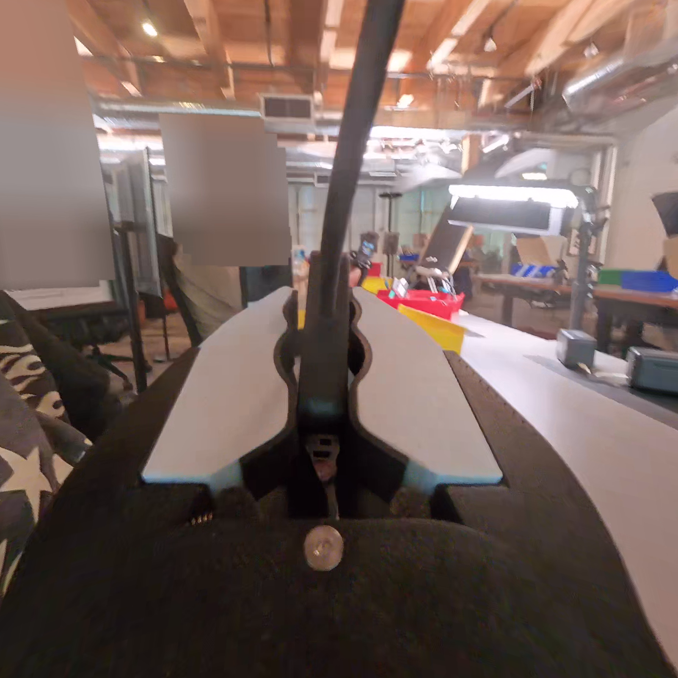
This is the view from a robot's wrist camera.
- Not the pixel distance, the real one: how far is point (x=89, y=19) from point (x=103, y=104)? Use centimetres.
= 90.5
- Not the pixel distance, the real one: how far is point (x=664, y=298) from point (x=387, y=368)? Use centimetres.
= 213.4
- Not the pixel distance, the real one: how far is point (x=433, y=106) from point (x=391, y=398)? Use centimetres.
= 599.9
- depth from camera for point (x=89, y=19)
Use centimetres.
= 309.0
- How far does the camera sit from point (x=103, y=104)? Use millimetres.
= 3840
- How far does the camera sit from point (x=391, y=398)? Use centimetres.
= 8.1
